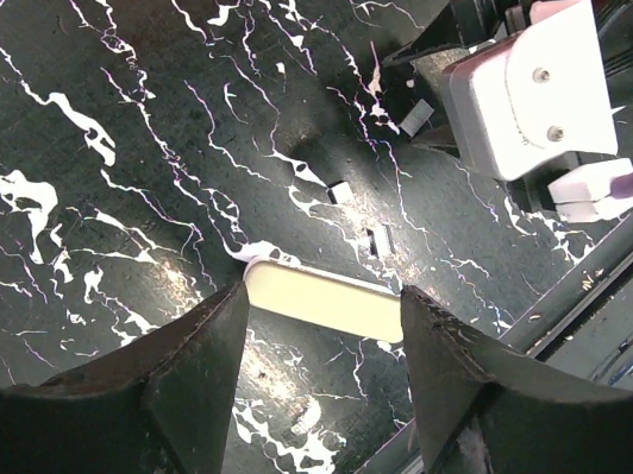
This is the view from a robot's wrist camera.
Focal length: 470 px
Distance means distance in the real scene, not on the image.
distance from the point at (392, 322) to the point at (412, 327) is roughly 6 inches
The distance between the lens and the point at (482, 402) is 3 inches.
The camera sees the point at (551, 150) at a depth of 6 inches.
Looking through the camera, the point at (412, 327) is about 5 inches away.
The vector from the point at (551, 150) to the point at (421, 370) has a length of 3 inches.
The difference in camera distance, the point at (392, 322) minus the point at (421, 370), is 6 inches.
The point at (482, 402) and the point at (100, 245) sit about 11 inches from each other.
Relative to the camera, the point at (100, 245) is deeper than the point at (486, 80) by 6 inches.
